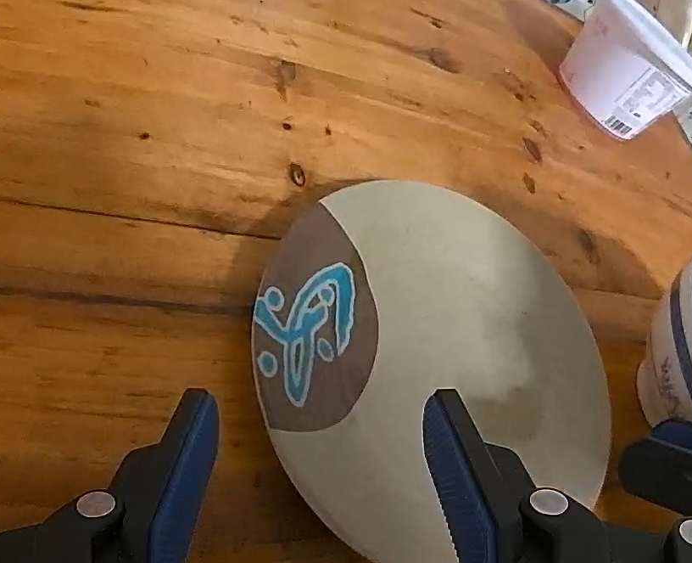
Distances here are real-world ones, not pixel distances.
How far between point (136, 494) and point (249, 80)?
191 millimetres

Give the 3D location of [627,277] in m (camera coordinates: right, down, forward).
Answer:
(0.171, -0.002, 0.283)

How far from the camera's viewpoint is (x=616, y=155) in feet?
1.19

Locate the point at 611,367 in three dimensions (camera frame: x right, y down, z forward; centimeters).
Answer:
(13.5, 4.4, 23.7)

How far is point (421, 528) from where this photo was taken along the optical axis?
14.1 centimetres

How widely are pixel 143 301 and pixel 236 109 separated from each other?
0.322 feet

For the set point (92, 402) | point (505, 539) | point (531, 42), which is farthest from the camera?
point (531, 42)

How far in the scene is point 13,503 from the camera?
0.360 feet

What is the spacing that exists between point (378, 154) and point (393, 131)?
23mm

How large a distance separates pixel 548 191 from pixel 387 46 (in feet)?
0.41

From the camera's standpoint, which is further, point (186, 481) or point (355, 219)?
point (355, 219)

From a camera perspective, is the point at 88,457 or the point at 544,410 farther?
the point at 544,410

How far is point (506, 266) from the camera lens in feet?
0.69

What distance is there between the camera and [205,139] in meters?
0.20

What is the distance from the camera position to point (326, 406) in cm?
14.9

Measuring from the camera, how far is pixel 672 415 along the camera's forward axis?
0.19 m

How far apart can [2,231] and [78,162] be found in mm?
39

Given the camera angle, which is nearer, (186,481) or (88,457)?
(186,481)

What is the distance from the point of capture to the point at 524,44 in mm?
390

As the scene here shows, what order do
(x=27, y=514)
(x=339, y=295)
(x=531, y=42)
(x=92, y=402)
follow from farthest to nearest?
(x=531, y=42) > (x=339, y=295) > (x=92, y=402) > (x=27, y=514)

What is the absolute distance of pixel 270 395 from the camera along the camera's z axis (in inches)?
5.38

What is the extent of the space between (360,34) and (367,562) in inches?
10.57

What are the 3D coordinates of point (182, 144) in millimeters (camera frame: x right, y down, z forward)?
(-63, -53, 189)
